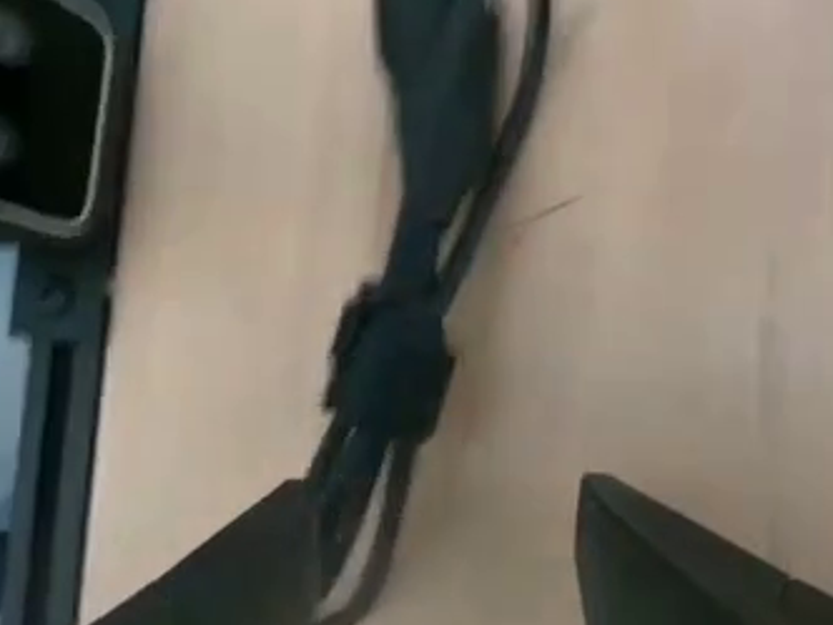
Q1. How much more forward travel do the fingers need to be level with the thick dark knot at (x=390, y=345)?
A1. 0.8in forward.

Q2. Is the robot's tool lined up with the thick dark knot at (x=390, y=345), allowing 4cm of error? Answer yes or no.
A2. Yes

